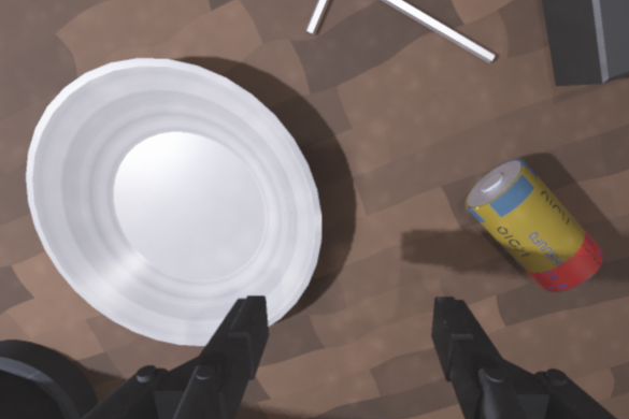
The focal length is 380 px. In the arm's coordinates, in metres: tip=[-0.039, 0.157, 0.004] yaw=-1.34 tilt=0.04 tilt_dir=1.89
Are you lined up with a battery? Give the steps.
Battery: at (534, 227)
Where the gripper would land: (355, 240)
Offset right in the image ≈ 0.081 m
Offset up in the image ≈ 0.021 m
Image right, in the arm's axes = (cos(yaw), sin(yaw)) = (cos(-1.34), sin(-1.34)) = (0.229, -0.973)
Image up, in the arm's axes = (-sin(yaw), cos(yaw)) = (0.973, 0.229)
Move = offset right · image right + offset up · image up = 0.081 · (0.229, -0.973) + 0.021 · (0.973, 0.229) = (0.039, -0.074) m
Goal = tip + move = (-0.039, 0.157) + (0.039, -0.074) = (0.000, 0.083) m
Length of the move = √(0.039² + (-0.074)²) = 0.084 m
Lined up (within 0.02 m)? 0.084 ≥ 0.02, so no
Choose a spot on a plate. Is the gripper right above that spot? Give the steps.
Plate: at (172, 198)
Where the gripper would land: (355, 240)
Offset right in the image ≈ -0.099 m
Offset up in the image ≈ 0.024 m
Image right, in the arm's axes = (cos(yaw), sin(yaw)) = (cos(-1.34), sin(-1.34)) = (0.229, -0.973)
Image up, in the arm's axes = (-sin(yaw), cos(yaw)) = (0.973, 0.229)
Move = offset right · image right + offset up · image up = -0.099 · (0.229, -0.973) + 0.024 · (0.973, 0.229) = (0.001, 0.102) m
Goal = tip + move = (-0.039, 0.157) + (0.001, 0.102) = (-0.038, 0.259) m
Length of the move = √(0.001² + 0.102²) = 0.102 m
Lined up (within 0.02 m)? 0.102 ≥ 0.02, so no
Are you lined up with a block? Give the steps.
Block: at (613, 28)
Where the gripper would land: (355, 240)
Offset right in the image ≈ 0.091 m
Offset up in the image ≈ 0.099 m
Image right, in the arm's axes = (cos(yaw), sin(yaw)) = (cos(-1.34), sin(-1.34)) = (0.229, -0.973)
Image up, in the arm's axes = (-sin(yaw), cos(yaw)) = (0.973, 0.229)
Move = offset right · image right + offset up · image up = 0.091 · (0.229, -0.973) + 0.099 · (0.973, 0.229) = (0.117, -0.066) m
Goal = tip + move = (-0.039, 0.157) + (0.117, -0.066) = (0.078, 0.091) m
Length of the move = √(0.117² + (-0.066)²) = 0.134 m
Lined up (within 0.02 m)? 0.134 ≥ 0.02, so no
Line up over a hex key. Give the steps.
Hex key: at (404, 10)
Where the gripper would land: (355, 240)
Offset right in the image ≈ 0.021 m
Offset up in the image ≈ 0.111 m
Image right, in the arm's axes = (cos(yaw), sin(yaw)) = (cos(-1.34), sin(-1.34)) = (0.229, -0.973)
Image up, in the arm's axes = (-sin(yaw), cos(yaw)) = (0.973, 0.229)
Move = offset right · image right + offset up · image up = 0.021 · (0.229, -0.973) + 0.111 · (0.973, 0.229) = (0.113, 0.005) m
Goal = tip + move = (-0.039, 0.157) + (0.113, 0.005) = (0.074, 0.162) m
Length of the move = √(0.113² + 0.005²) = 0.113 m
Already lined up (within 0.02 m)? 0.113 ≥ 0.02, so no
